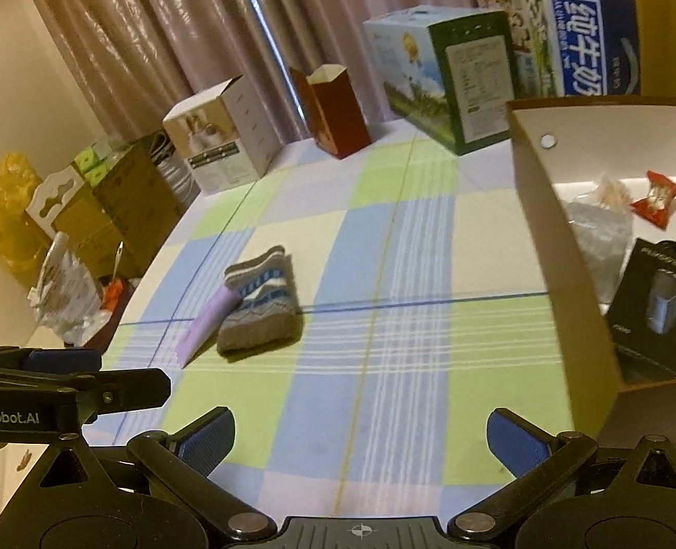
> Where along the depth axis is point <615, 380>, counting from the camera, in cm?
13.7 cm
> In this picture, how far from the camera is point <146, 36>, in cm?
125.4 cm
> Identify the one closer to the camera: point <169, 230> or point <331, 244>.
point <331, 244>
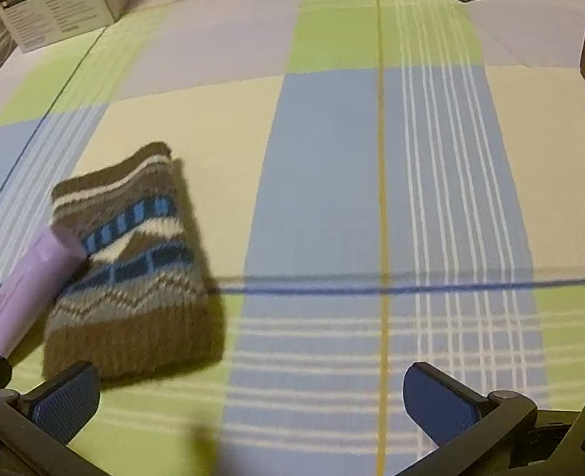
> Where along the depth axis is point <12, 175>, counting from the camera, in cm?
32.5 cm
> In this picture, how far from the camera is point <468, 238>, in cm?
22.4 cm
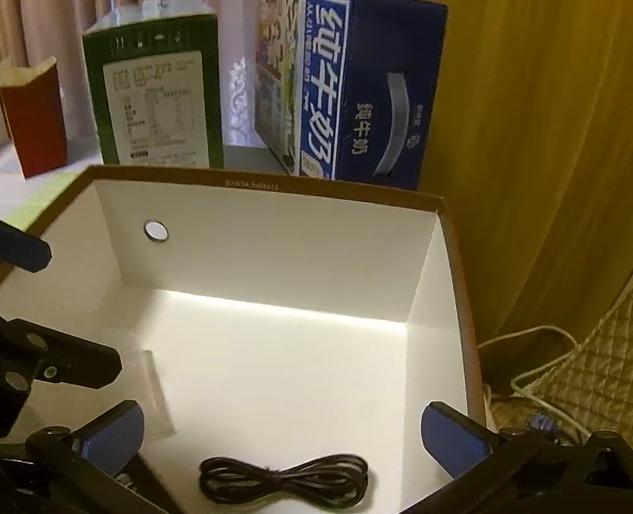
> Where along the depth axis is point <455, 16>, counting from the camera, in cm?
41.6 cm
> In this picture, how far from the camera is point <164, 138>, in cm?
39.6 cm
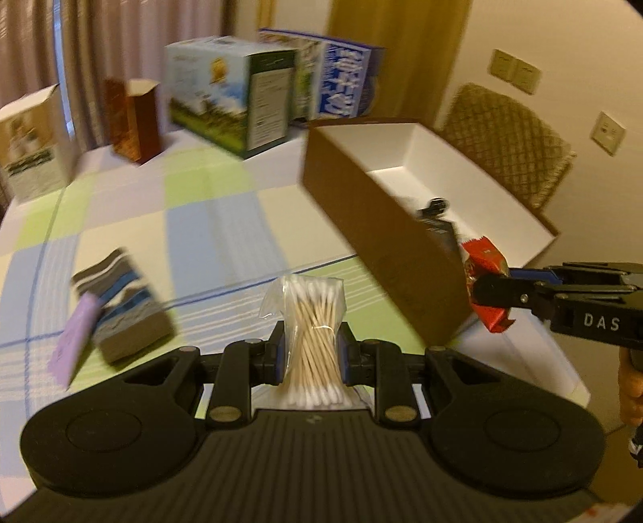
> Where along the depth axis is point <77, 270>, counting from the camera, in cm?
30.9 cm
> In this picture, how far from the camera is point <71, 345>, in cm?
22.7 cm
